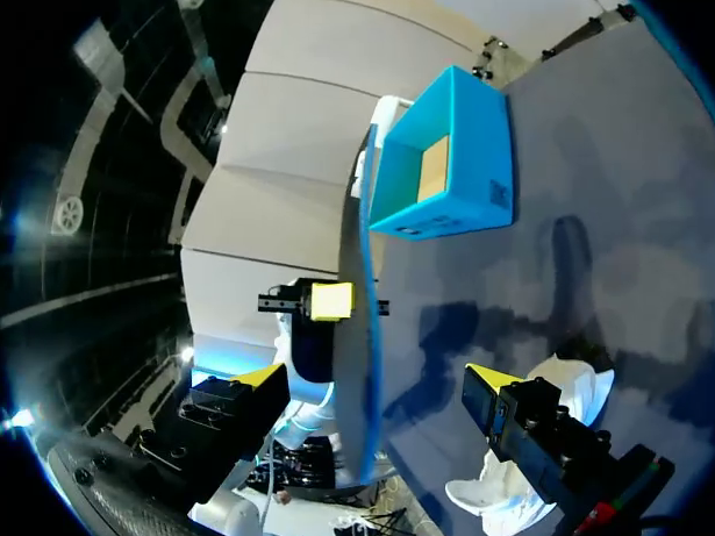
Looking at the insole seen at (358, 285) and the surface at (374, 256), what sits nearer the lens is the insole seen at (358, 285).
The z-distance from the camera to the surface at (408, 393) is 56 cm.
The picture puts the surface at (278, 226) at a depth of 160 cm.
